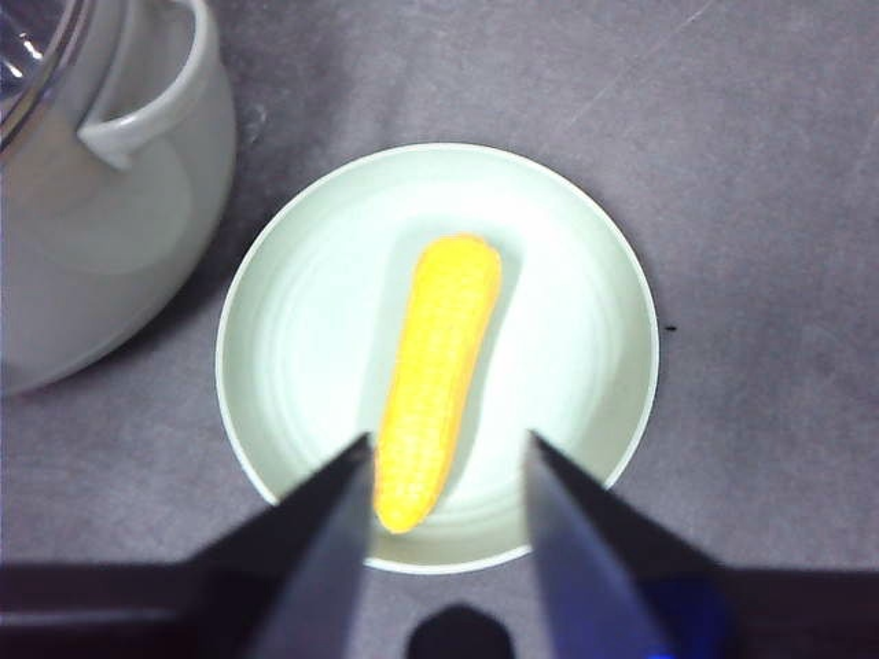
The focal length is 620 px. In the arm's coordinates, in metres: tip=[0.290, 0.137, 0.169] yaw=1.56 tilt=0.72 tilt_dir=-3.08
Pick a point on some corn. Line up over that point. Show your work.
Corn: pixel (440, 378)
Spot straight below the gripper: (466, 501)
Error right in the image ≈ -0.011 m
Error up in the image ≈ 0.047 m
Image right, in the arm's axes = (cos(yaw), sin(yaw)) = (cos(1.56), sin(1.56)) = (0.011, 1.000)
Image up, in the arm's axes = (-sin(yaw), cos(yaw)) = (-1.000, 0.011)
Move = error right × image right + error up × image up = -0.011 × (0.011, 1.000) + 0.047 × (-1.000, 0.011) = (-0.047, -0.010) m
Target = tip + move = (0.290, 0.137) + (-0.047, -0.010) = (0.243, 0.127) m
Length of the move = √((-0.047)² + (-0.010)²) = 0.048 m
Lined up before moving (within 0.02 m)? 0.048 ≥ 0.02, so no
